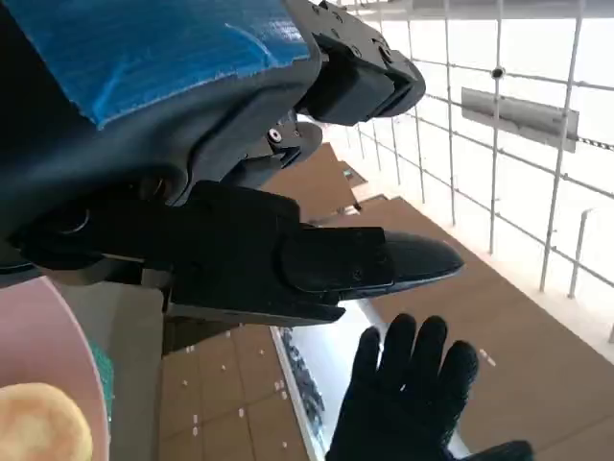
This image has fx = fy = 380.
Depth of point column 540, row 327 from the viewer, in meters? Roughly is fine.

approximately 2.18 m

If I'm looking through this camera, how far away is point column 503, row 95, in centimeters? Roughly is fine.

approximately 283 cm

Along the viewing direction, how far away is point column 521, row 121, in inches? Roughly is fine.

approximately 108 in

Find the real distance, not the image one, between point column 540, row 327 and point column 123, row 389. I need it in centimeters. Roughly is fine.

approximately 245 cm

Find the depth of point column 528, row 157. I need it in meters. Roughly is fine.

approximately 2.84 m

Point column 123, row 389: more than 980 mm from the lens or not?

yes

